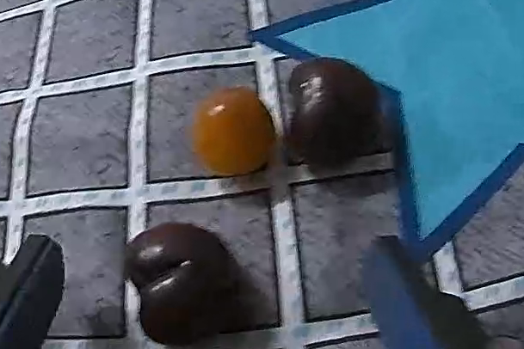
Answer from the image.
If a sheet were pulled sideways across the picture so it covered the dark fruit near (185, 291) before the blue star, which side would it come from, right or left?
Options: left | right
left

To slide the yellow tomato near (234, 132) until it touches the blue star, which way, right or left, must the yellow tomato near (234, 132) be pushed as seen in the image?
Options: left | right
right

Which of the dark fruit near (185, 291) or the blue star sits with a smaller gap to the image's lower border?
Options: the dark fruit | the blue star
the dark fruit

